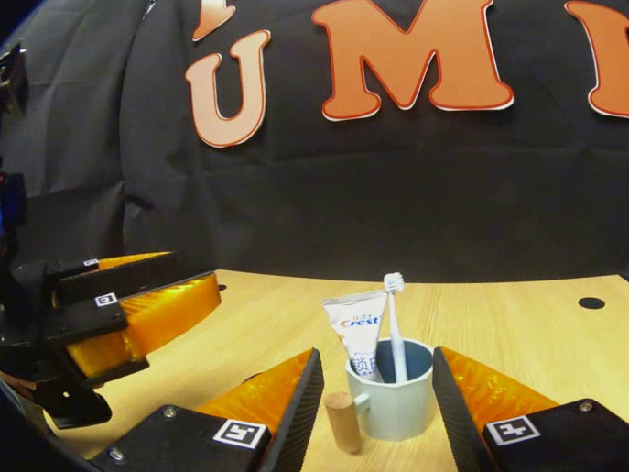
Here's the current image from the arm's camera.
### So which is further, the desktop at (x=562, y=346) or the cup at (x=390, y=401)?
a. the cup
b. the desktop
b. the desktop

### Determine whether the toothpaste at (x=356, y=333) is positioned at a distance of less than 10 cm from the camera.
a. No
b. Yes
a. No

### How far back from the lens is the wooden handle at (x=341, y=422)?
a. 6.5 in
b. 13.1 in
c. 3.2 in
a. 6.5 in

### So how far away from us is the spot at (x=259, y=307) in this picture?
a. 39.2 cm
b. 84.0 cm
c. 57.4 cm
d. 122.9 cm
c. 57.4 cm

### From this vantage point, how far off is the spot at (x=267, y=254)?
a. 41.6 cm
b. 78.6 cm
b. 78.6 cm

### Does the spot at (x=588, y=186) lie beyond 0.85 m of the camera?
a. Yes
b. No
b. No

